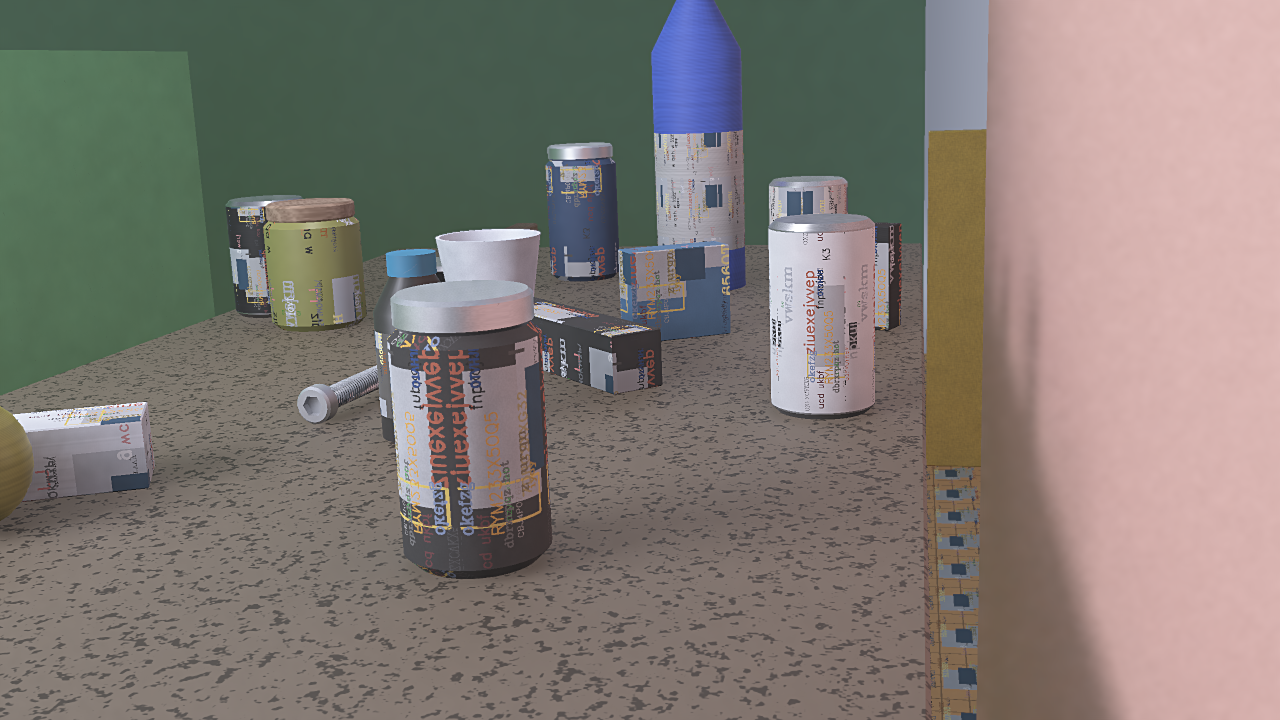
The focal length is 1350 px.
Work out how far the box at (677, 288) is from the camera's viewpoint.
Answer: 109.3 centimetres
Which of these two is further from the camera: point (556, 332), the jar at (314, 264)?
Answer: the jar at (314, 264)
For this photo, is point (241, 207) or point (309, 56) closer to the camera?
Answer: point (241, 207)
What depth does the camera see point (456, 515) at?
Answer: 58.3 centimetres
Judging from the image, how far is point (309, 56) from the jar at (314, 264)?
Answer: 264.7 centimetres
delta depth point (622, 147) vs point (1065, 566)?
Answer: 380.1 centimetres
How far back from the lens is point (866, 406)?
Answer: 84.3 centimetres
